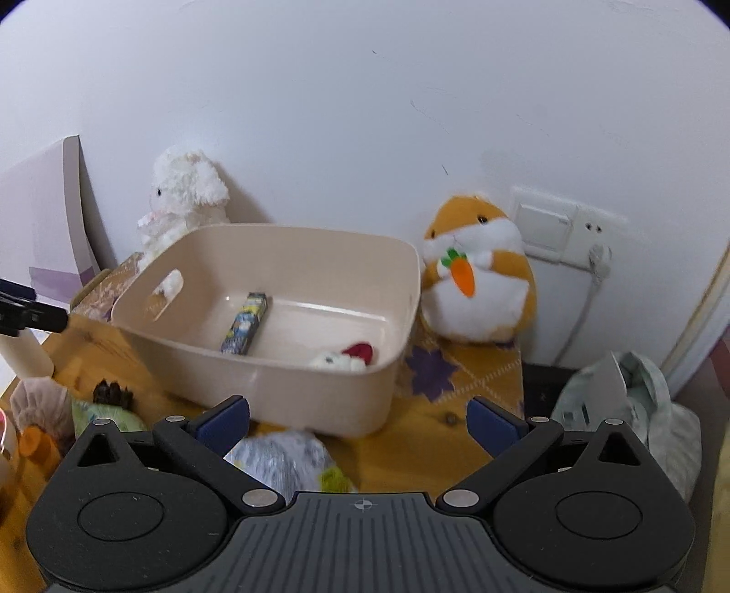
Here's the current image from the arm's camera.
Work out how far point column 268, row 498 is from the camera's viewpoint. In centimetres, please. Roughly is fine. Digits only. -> 5
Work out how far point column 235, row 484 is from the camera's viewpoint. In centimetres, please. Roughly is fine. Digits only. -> 5
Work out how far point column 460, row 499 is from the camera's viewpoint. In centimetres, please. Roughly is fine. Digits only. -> 5
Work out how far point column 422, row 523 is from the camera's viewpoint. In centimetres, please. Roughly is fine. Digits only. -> 4
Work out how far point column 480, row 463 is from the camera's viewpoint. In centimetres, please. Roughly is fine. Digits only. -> 21
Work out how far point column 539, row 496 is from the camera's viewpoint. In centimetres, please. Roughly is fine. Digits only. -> 4
